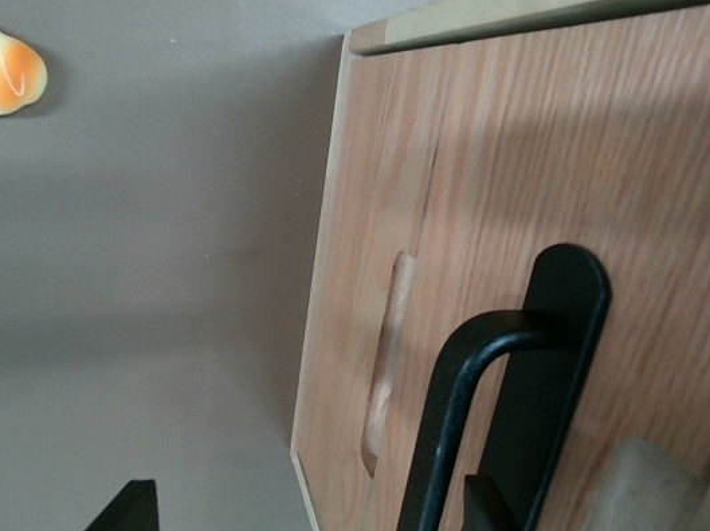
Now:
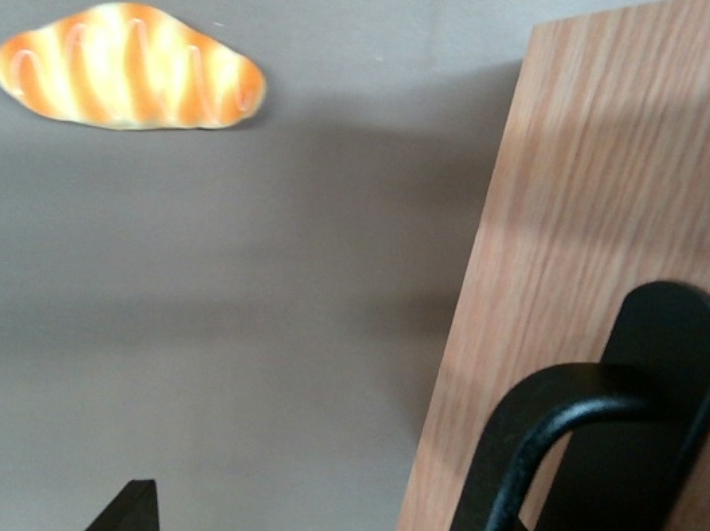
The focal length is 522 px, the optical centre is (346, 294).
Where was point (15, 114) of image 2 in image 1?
out of view
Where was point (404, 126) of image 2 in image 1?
[211, 108]
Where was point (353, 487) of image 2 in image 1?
[217, 477]
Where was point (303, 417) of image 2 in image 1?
[151, 410]
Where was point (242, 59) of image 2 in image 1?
[12, 42]
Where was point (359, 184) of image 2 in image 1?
[171, 168]
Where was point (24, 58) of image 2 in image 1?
out of view
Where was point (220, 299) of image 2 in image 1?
[39, 293]
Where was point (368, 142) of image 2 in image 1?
[175, 125]
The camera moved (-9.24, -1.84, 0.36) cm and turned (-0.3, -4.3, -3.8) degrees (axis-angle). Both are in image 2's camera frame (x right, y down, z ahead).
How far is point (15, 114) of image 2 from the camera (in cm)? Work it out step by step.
Same point in image 1: out of view, so can't triangulate
Depth ≈ 29.4 cm
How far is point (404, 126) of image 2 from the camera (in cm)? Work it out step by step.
Same point in image 1: (211, 108)
Lens distortion: small
Without the rotation = (211, 108) rotated by (0.3, 4.3, 3.8) degrees = (264, 101)
Disparity in x = 264 - 404 = -140 px
Pixels from centre = 264 - 346 = -82 px
Depth = (focal length * move right - pixels from centre * move ahead) / disparity = (522 * (-9.24) - (-82) * 0.36) / (-140) = (-4823.28 - (-29.52)) / (-140) = -4793.76 / (-140) = 34.2 cm
